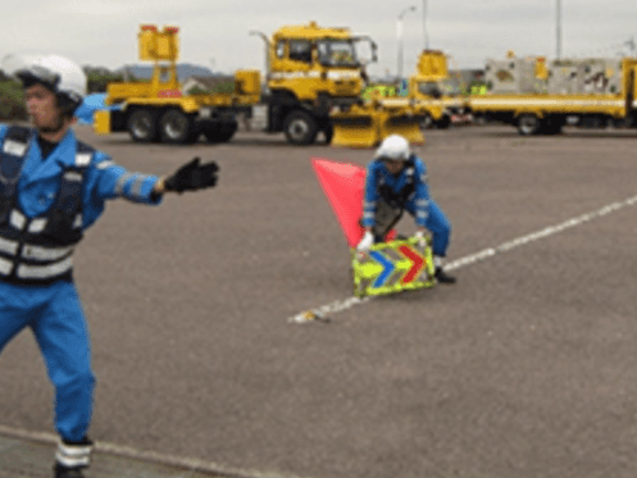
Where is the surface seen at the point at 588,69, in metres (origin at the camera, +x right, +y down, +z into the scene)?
(7.87, -4.93, 29.76)

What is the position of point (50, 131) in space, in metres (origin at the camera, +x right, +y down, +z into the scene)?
(-1.04, -0.42, 4.08)

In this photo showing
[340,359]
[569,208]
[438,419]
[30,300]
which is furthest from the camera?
[569,208]

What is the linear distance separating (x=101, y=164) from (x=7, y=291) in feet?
2.00

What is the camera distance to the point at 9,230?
4.03m

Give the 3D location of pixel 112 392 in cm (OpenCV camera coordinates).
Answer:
(-109, 81, 553)

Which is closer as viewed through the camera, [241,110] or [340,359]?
[340,359]

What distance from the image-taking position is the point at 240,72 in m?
28.2

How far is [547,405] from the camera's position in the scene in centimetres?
517

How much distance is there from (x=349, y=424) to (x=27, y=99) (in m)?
2.10

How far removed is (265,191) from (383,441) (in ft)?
37.4

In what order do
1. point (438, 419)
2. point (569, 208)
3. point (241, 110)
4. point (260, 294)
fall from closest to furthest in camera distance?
point (438, 419)
point (260, 294)
point (569, 208)
point (241, 110)

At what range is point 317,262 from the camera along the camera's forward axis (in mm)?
9483

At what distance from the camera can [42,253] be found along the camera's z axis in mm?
4057

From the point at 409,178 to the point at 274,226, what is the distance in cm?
375

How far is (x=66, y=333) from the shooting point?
163 inches

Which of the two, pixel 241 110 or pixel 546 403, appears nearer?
pixel 546 403

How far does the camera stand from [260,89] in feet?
91.2

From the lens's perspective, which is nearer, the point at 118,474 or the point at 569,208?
the point at 118,474

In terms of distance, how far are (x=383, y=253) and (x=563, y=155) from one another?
15.9 m

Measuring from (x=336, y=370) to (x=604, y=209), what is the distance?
8.05 meters

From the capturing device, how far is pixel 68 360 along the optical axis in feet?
13.5

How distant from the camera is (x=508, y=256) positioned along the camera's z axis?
9540 millimetres
